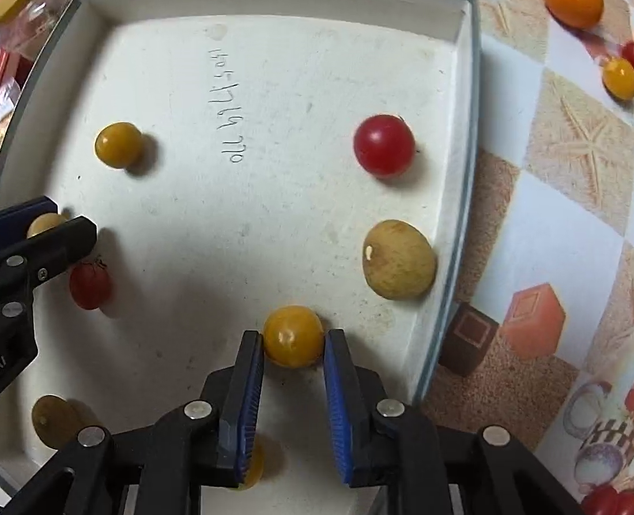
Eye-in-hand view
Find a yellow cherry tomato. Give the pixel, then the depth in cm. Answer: 293,336, 11.5 cm
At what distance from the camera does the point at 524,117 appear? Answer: 13.2 cm
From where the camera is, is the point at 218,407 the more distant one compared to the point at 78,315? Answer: no
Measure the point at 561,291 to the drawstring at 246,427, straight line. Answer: no drawstring in this image
